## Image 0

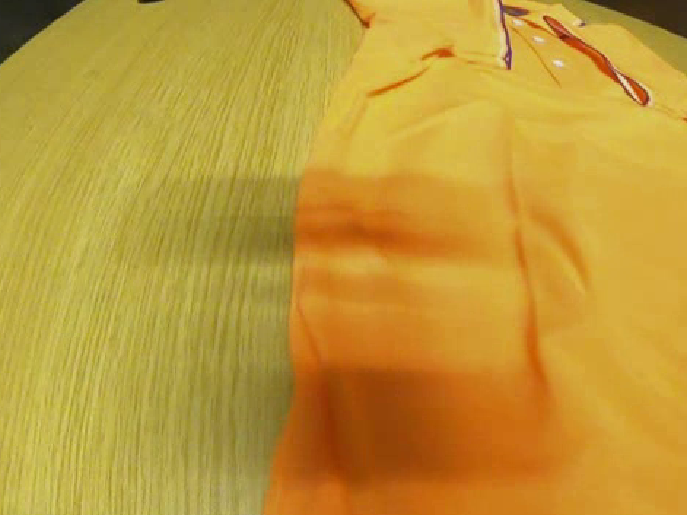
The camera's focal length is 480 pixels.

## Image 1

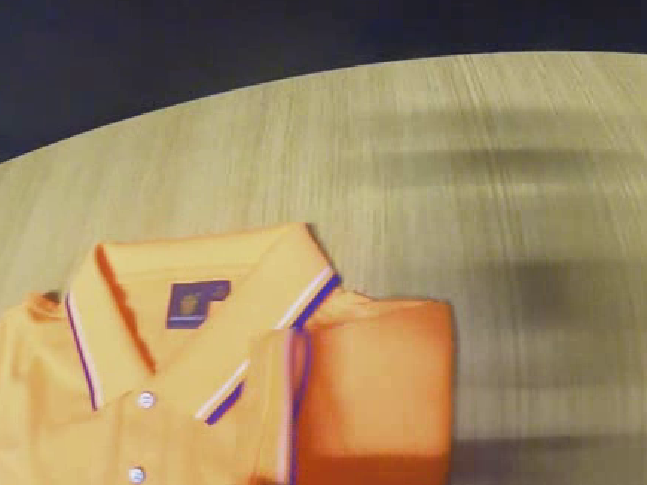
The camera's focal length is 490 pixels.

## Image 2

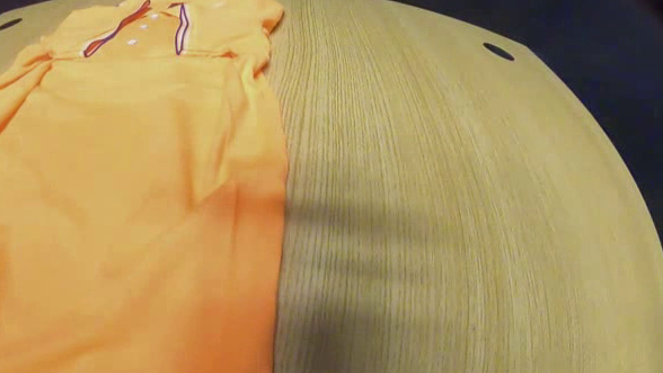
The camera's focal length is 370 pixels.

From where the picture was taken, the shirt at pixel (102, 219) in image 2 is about 152 mm away.
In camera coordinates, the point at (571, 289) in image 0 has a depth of 175 mm.
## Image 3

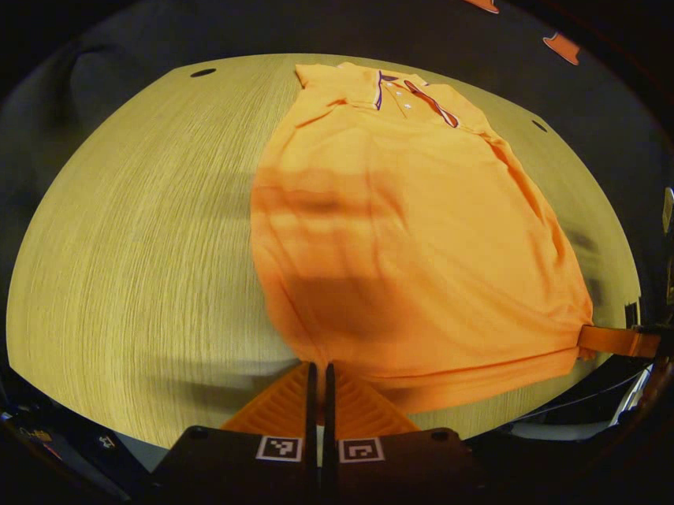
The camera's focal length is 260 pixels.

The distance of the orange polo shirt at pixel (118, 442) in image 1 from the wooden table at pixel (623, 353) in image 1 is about 255 mm.
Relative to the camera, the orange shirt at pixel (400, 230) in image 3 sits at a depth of 174 mm.
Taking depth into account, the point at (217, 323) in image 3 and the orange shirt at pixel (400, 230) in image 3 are 144 mm apart.
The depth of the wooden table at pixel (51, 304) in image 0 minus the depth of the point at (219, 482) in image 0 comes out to 38 mm.
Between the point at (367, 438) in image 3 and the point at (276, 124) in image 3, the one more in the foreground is the point at (367, 438) in image 3.
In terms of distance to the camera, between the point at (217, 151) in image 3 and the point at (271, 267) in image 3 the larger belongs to the point at (217, 151) in image 3.
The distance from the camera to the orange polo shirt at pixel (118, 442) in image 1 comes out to 212 mm.
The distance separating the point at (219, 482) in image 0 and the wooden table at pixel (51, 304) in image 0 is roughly 114 mm.
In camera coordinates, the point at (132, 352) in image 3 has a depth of 122 mm.
